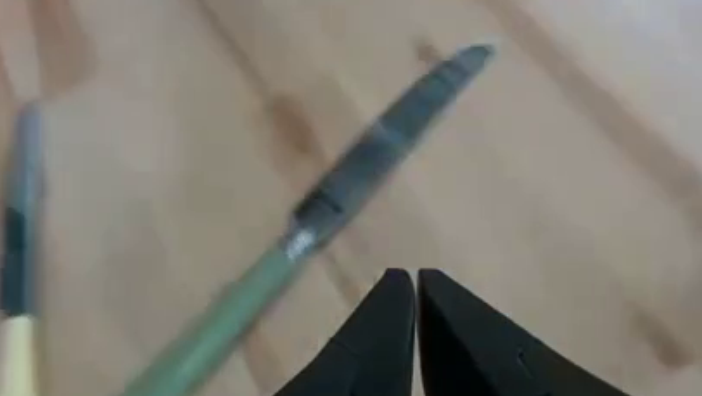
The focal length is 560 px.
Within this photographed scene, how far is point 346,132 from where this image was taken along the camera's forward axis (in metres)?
0.238

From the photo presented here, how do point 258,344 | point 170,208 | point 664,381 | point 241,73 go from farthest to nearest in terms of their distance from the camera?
point 241,73, point 170,208, point 258,344, point 664,381

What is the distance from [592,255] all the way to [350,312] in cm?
9.1

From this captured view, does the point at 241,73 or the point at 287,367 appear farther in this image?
the point at 241,73

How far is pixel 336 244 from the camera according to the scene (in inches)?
8.62

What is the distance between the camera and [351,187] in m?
0.228

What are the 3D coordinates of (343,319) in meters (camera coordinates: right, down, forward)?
(-0.003, 0.044, 0.207)

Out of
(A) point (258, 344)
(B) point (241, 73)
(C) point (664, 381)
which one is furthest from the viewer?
(B) point (241, 73)

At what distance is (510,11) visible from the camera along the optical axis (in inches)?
9.81

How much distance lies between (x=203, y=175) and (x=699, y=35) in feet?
0.709

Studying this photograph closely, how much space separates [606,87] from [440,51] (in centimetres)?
7.1

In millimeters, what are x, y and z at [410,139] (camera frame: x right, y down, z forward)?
(25, -24, 232)

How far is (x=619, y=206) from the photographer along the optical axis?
20.7 centimetres

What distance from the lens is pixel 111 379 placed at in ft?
0.695

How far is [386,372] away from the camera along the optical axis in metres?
0.066

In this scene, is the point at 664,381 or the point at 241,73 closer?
the point at 664,381

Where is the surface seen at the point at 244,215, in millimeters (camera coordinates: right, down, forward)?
(-43, 7, 230)

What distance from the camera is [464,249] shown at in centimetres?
21.0

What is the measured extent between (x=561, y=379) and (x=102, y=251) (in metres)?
0.212

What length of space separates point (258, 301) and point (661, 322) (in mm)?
144

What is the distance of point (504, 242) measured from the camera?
0.209 m

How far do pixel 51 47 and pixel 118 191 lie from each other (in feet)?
0.318

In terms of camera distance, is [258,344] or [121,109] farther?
[121,109]
